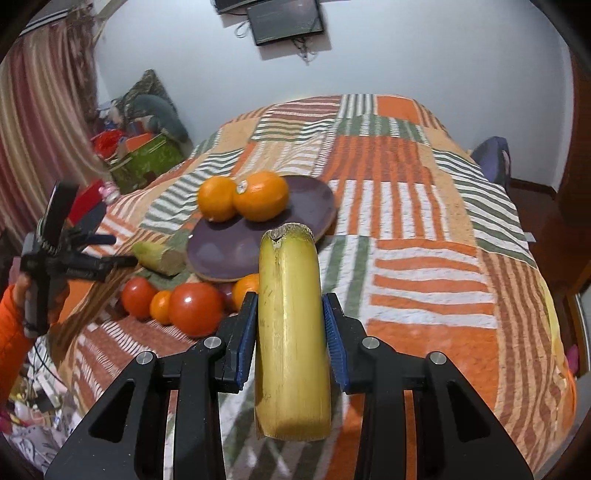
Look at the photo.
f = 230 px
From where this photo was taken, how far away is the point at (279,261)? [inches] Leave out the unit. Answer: 4.5
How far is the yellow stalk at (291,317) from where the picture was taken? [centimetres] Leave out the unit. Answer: 9.7
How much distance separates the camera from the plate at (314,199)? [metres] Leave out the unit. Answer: 0.272
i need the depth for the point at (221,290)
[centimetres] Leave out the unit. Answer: 20.3
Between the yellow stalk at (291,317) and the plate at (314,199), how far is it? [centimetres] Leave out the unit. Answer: 19.7
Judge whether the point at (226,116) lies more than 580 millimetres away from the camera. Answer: yes
